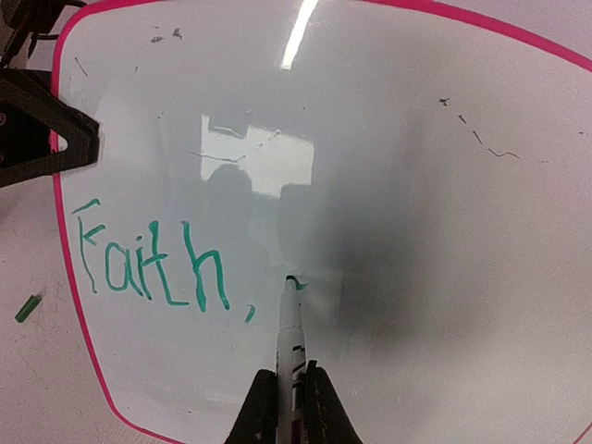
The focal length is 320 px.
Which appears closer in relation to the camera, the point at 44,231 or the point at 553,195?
the point at 553,195

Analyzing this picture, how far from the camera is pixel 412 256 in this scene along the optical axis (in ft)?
0.418

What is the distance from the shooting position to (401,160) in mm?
115

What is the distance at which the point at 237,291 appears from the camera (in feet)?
0.475

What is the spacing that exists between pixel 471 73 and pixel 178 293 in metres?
0.164

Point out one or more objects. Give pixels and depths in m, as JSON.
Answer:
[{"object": "marker", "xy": [290, 334], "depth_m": 0.106}]

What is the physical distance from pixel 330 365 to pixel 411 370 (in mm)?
43

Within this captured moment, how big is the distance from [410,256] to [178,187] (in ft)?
0.338

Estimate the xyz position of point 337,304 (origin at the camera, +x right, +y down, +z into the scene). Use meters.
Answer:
(0.022, 0.037, 0.140)

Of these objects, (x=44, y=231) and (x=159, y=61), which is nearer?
(x=159, y=61)

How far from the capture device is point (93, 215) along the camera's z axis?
0.145 m

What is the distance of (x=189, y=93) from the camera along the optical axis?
119 mm

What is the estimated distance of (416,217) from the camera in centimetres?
12.2

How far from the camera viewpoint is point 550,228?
113mm

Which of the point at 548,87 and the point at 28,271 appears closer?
the point at 548,87

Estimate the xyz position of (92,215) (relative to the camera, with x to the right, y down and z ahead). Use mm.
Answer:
(-102, -4, 145)

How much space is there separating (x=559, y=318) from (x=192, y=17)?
23.3 cm

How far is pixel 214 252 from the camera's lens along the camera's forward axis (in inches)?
5.52
